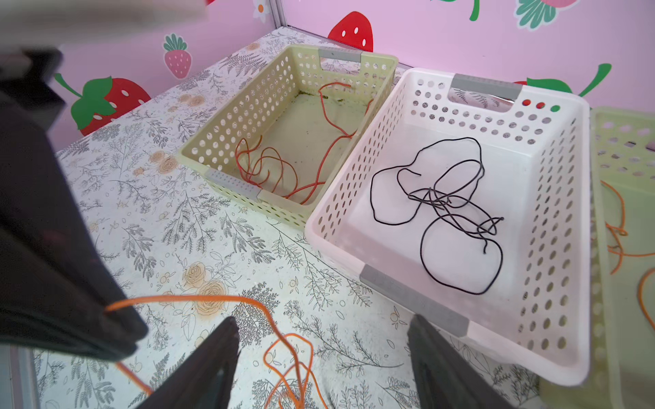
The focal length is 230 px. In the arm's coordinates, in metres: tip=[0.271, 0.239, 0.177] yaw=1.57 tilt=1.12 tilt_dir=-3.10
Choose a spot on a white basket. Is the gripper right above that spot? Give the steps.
White basket: at (553, 212)
Spot straight below the gripper: (338, 361)
Offset right in the picture ≈ 0.220 m
Offset up in the picture ≈ 0.107 m
Picture right, in the arm's axes = (cos(yaw), sin(yaw)) = (cos(1.57), sin(1.57)) = (0.001, 1.000)
Picture up, in the arm's axes = (-sin(yaw), cos(yaw)) = (-1.000, 0.001)
Move = offset right × picture right + offset up × picture up = 0.220 × (0.001, 1.000) + 0.107 × (-1.000, 0.001) = (-0.107, 0.220) m
Goal = tip + move = (0.271, 0.239) + (-0.107, 0.220) = (0.164, 0.459) m
Length of the move = √((-0.107)² + 0.220²) = 0.245 m
Lined up (within 0.02 m)? 0.245 ≥ 0.02, so no
